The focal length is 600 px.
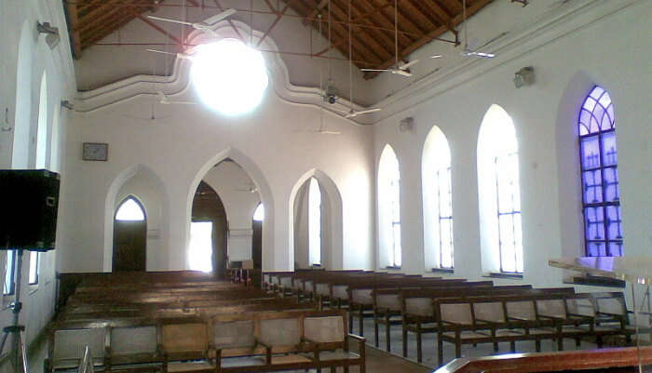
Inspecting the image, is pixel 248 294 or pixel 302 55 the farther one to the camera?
pixel 302 55

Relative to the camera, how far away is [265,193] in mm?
15211

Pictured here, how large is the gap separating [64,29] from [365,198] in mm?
8397

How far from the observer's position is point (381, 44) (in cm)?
1463

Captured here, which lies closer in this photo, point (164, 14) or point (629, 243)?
point (629, 243)

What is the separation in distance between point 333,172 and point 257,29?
13.7 ft

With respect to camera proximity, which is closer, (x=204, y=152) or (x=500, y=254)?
(x=500, y=254)

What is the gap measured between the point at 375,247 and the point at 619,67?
8568 millimetres

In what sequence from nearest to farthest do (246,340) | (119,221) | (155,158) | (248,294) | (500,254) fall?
(246,340) → (248,294) → (500,254) → (155,158) → (119,221)

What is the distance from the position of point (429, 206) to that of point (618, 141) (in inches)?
212

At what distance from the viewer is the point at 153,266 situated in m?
19.4

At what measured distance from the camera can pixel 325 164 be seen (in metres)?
15.5

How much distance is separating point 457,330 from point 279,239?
921cm

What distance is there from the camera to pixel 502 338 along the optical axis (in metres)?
6.23

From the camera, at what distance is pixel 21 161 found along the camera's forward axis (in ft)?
24.9

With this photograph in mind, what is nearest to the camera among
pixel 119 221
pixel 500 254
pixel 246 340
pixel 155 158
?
pixel 246 340

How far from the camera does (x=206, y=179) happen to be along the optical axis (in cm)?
2094

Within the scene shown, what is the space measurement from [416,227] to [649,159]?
6.19 meters

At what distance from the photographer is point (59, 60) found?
35.5 feet

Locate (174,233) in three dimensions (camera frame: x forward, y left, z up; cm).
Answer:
(1415, 359, -111)

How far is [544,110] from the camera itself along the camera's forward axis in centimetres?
980

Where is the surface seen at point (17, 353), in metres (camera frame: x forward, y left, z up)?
(4.39, 2.28, -1.23)

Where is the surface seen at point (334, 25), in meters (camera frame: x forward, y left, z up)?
(15.26, -0.23, 4.13)
